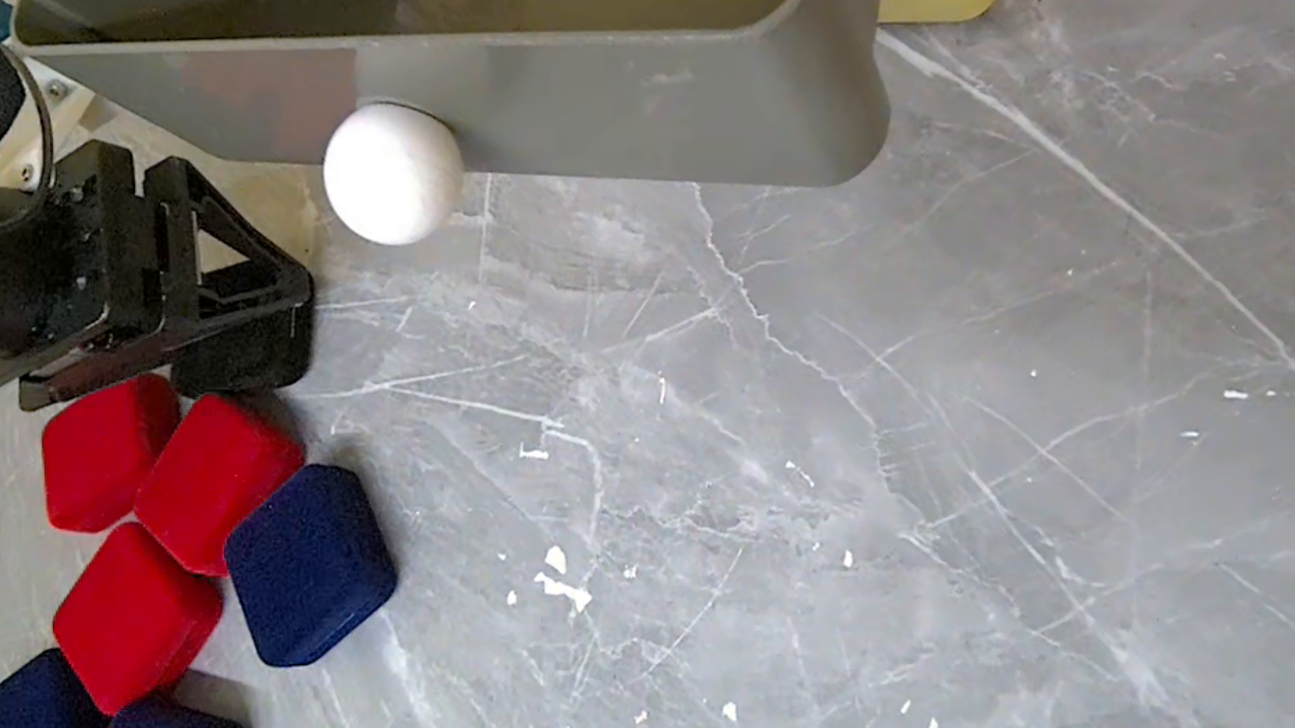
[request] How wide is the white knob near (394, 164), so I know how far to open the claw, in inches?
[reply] Close to 1.1 in.
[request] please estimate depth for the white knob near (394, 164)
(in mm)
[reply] 195 mm.
